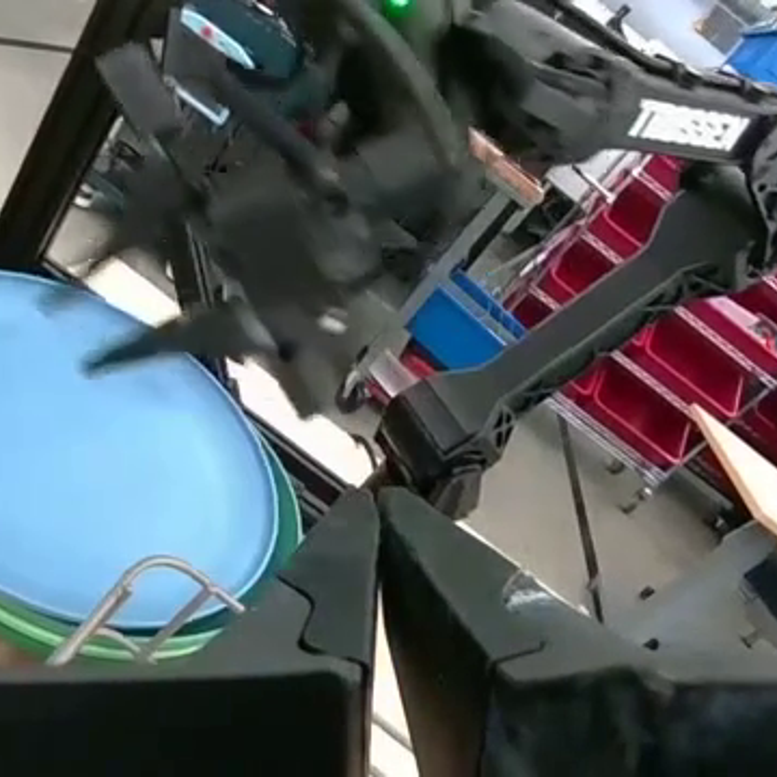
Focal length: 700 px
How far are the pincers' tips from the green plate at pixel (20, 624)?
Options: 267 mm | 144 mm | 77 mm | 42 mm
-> 267 mm
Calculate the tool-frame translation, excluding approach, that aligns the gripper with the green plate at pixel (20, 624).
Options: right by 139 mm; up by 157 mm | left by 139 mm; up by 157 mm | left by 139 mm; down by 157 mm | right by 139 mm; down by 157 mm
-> left by 139 mm; down by 157 mm
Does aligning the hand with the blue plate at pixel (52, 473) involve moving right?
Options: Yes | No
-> No
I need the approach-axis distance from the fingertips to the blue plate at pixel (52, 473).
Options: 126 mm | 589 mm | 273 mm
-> 273 mm
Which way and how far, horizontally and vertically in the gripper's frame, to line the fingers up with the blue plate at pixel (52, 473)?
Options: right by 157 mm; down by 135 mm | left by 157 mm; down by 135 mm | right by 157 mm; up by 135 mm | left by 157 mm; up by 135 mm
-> left by 157 mm; down by 135 mm
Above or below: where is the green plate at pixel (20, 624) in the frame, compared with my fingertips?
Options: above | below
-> below
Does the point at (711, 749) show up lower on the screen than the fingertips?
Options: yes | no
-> yes
